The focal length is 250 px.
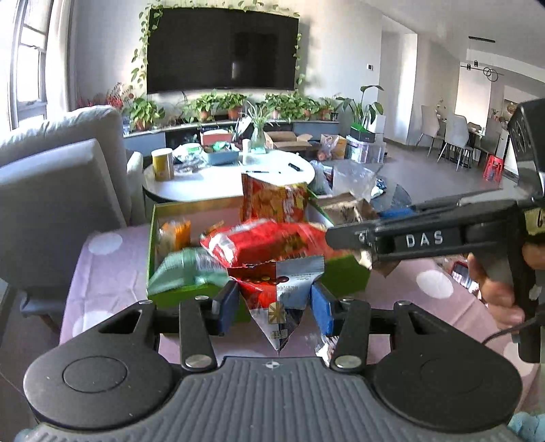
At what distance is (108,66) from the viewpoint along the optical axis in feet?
5.296

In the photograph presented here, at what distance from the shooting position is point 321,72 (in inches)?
101.58

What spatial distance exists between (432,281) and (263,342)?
28.1cm

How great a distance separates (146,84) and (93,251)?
2.231m

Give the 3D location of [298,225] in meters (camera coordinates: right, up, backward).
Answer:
(0.035, 0.004, -0.347)

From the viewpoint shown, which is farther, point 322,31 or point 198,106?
point 322,31

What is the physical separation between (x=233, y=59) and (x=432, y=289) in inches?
102.21

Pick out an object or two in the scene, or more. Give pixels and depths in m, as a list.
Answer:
- bench (102, 272): 0.329 m
- green box (344, 272): 0.300 m
- red-and-silver snack packet (279, 296): 0.129 m

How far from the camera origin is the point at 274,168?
1077 millimetres

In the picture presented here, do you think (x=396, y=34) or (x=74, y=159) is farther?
(x=396, y=34)

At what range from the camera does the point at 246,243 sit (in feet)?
0.891

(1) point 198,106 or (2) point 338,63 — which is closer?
(1) point 198,106

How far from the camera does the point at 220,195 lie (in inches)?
32.12

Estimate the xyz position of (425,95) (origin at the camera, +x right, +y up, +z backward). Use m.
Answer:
(2.634, 2.297, -3.374)

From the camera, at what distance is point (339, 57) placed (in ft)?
8.377

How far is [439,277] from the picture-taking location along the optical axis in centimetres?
35.2

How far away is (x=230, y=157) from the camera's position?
1098 mm

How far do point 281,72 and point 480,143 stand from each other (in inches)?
158.21
